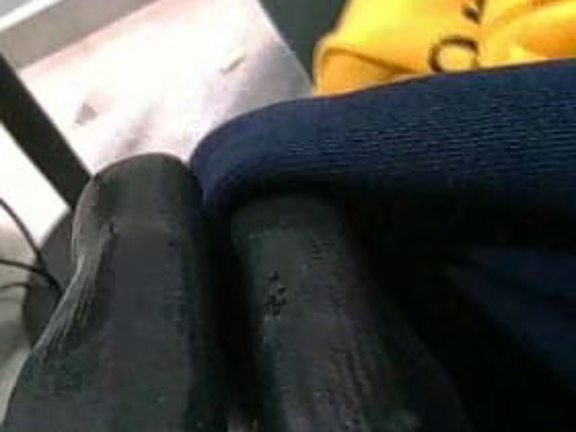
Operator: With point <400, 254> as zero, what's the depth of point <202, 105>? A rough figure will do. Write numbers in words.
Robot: Ninety-eight centimetres
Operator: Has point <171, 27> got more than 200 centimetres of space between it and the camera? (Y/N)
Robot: N
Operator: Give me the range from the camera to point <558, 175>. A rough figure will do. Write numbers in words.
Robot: Eight centimetres
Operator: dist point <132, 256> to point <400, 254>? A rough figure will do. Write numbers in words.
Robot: Three centimetres
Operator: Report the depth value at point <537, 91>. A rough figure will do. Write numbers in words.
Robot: Eight centimetres
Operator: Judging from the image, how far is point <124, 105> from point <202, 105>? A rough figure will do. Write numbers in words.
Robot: Twelve centimetres
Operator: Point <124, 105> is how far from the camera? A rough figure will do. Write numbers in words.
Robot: One hundred eleven centimetres
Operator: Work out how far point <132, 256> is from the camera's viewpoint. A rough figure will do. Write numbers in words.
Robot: Seven centimetres
